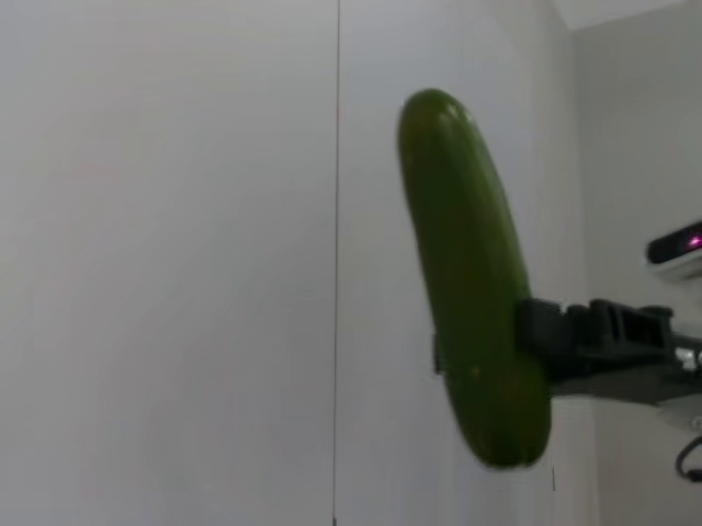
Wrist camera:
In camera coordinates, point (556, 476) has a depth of 1261 millimetres.
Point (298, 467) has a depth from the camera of 601 millimetres.
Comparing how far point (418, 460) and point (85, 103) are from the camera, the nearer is point (85, 103).
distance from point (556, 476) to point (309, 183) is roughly 879 millimetres
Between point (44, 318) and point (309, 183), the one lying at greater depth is point (309, 183).
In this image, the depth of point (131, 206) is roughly 469 millimetres.
